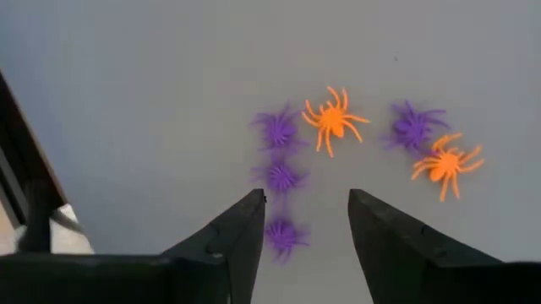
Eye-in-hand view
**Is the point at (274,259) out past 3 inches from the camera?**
yes

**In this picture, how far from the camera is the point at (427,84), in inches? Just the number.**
5.6

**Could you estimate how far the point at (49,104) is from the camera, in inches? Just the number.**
6.8

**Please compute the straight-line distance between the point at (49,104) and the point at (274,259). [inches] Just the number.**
6.8

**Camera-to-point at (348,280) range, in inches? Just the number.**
6.3

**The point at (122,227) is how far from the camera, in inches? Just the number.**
6.9

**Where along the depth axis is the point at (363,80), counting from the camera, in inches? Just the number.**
5.7

